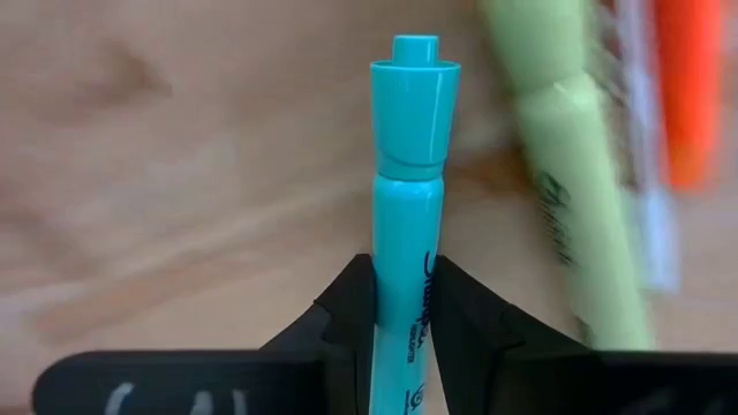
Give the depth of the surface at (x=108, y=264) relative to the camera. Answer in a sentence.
Its depth is about 12.3cm.
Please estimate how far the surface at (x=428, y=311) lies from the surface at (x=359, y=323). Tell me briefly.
About 3.0cm, straight-line.
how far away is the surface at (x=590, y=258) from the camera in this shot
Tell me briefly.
9.7cm, roughly.
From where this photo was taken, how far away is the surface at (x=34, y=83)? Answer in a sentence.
The depth is 9.9cm.
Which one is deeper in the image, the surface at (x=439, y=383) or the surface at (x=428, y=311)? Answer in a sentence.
That would be the surface at (x=439, y=383).
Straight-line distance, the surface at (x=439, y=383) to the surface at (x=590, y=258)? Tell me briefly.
About 7.3cm.
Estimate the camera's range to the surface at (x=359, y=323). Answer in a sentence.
It's roughly 6.9cm from the lens.
